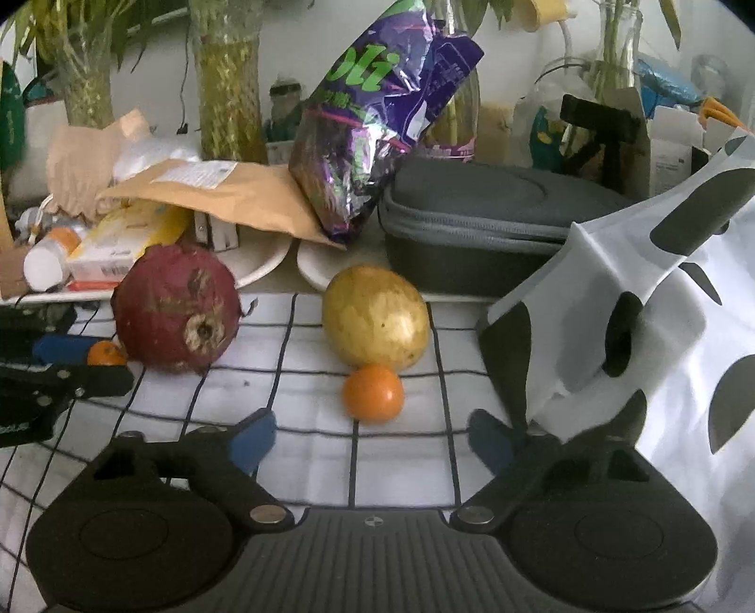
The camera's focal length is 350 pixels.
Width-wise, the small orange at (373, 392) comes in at 31 millimeters.
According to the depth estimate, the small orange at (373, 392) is 165 millimeters from the camera.
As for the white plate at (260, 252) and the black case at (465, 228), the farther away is the white plate.
